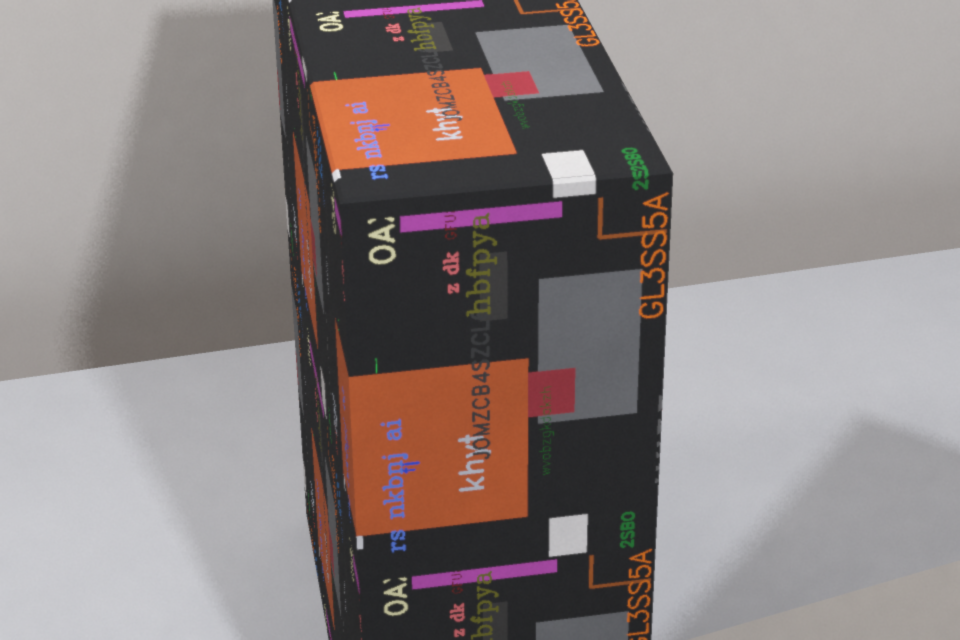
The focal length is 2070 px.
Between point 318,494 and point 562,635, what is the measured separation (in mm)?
119

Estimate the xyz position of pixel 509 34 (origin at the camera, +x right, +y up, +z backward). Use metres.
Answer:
(0.007, 0.066, -0.475)

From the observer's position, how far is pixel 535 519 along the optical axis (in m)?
0.46

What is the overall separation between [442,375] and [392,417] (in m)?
0.01

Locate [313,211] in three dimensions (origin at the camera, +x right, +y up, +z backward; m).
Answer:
(-0.039, 0.025, -0.484)

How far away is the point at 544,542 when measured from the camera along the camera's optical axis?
1.520 ft

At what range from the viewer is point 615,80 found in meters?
0.45

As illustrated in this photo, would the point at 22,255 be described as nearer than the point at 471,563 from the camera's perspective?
No

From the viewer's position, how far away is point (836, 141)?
799 millimetres

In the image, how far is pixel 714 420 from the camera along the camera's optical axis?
694 millimetres

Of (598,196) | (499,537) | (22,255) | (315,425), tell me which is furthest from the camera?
(22,255)

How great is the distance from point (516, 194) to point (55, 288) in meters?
0.37

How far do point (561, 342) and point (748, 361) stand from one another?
29.9 centimetres

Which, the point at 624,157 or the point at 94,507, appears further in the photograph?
the point at 94,507

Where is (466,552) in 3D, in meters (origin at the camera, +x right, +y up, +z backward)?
(-0.003, -0.052, -0.461)

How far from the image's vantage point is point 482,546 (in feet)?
1.51

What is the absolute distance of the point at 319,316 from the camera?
1.639 feet

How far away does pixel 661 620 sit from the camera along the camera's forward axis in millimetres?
607

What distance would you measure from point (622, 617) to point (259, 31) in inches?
12.27

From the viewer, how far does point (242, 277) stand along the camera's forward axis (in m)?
0.77

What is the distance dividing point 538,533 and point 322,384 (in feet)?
0.26

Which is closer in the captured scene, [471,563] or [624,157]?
[624,157]

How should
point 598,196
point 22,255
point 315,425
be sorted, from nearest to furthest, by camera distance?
point 598,196
point 315,425
point 22,255
